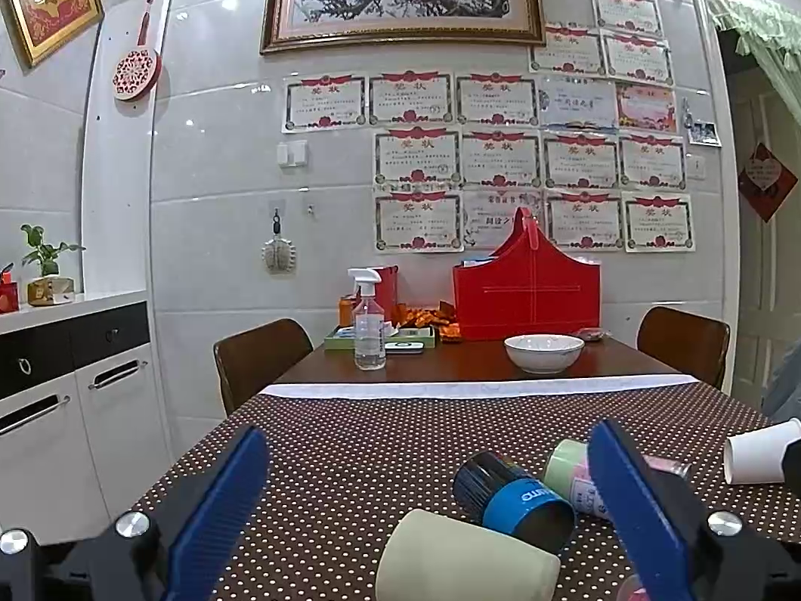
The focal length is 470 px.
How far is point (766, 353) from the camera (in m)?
2.030
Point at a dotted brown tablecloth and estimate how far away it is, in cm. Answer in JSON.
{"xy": [347, 479], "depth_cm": 49.7}
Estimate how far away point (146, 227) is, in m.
1.472
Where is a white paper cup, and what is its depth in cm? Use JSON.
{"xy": [762, 453], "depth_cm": 37.9}
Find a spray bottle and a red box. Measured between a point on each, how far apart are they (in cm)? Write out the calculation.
Spray bottle: pixel (367, 328), depth ≈ 101.2 cm
Red box: pixel (524, 290), depth ≈ 128.1 cm
Difference across the image ≈ 41.4 cm
Depth difference = 128.1 - 101.2 = 26.9 cm
Distance = √(difference across the image² + depth difference²) = √(41.4² + 26.9²) = 49.4 cm
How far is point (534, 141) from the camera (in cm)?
143.6
